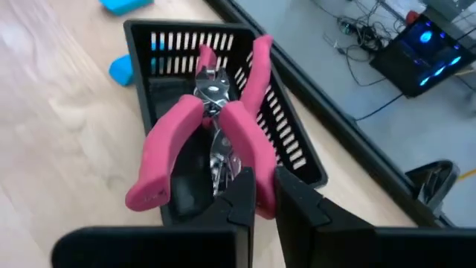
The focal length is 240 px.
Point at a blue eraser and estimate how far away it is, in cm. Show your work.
Position in the image: (121, 71)
Edge pixels: (118, 59), (125, 86)
Size in pixels = √((125 − 118)² + (86 − 59)²) = 28 px
Actual size ≈ 2.4 cm
Depth = focal length × actual size / size in pixels = 240 × 2.4 / 28 = 20.6 cm
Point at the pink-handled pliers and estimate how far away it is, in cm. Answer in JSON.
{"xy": [141, 196], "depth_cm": 10.0}
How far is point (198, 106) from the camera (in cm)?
13.8
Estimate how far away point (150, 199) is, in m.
0.10
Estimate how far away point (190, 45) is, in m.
0.21
